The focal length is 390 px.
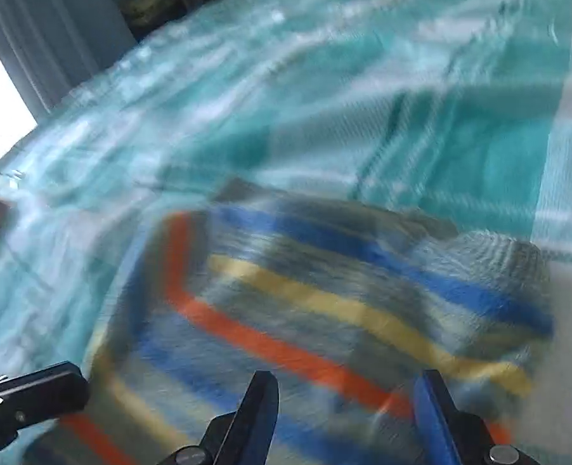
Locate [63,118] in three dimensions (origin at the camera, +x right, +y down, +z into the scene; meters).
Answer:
(-0.516, -0.271, 0.764)

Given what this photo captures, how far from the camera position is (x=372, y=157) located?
0.21 m

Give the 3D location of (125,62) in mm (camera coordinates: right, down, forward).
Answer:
(-456, -479, 952)

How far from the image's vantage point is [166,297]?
0.19 metres

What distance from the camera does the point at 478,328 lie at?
12.2 centimetres

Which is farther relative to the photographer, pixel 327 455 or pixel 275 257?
pixel 275 257

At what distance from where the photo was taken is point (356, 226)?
17.0cm

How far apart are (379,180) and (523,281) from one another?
92 mm

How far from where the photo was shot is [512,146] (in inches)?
6.73

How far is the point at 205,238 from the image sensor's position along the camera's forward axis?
0.670ft

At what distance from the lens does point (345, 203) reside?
182 millimetres

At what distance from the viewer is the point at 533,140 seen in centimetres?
16.7

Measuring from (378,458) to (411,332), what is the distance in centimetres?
4.8

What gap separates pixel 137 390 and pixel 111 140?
361 millimetres

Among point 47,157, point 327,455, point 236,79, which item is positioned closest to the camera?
point 327,455

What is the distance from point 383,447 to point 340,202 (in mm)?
113

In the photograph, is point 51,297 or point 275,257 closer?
point 275,257

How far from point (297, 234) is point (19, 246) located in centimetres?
33.3

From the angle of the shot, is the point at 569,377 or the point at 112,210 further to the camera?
the point at 112,210

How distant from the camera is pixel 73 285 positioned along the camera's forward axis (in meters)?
0.25

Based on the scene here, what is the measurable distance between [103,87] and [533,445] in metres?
0.98

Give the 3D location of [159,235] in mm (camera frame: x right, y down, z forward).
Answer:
(-71, 0, 210)

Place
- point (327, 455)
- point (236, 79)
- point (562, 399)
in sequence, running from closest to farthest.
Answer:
point (562, 399)
point (327, 455)
point (236, 79)
